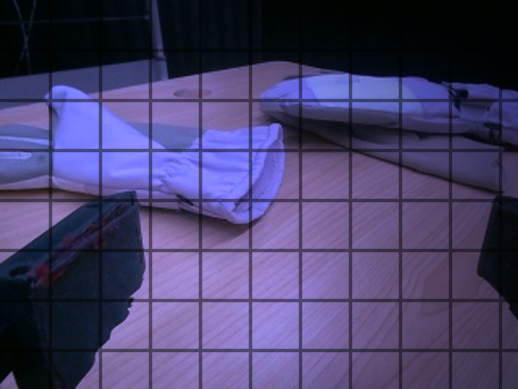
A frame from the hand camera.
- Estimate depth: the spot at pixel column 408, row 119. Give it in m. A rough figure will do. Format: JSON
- {"estimate_m": 0.29}
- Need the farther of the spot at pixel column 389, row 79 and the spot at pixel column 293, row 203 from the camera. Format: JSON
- {"estimate": "spot at pixel column 389, row 79"}
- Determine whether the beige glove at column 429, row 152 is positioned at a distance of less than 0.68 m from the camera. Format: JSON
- {"estimate": true}
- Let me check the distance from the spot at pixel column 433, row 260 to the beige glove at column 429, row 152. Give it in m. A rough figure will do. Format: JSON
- {"estimate_m": 0.14}
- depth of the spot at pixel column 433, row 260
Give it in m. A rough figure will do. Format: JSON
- {"estimate_m": 0.19}
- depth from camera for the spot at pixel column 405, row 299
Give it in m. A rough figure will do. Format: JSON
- {"estimate_m": 0.17}
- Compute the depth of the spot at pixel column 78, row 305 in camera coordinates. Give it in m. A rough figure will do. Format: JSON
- {"estimate_m": 0.07}
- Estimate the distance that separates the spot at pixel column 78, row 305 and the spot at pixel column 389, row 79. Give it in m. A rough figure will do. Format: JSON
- {"estimate_m": 0.32}
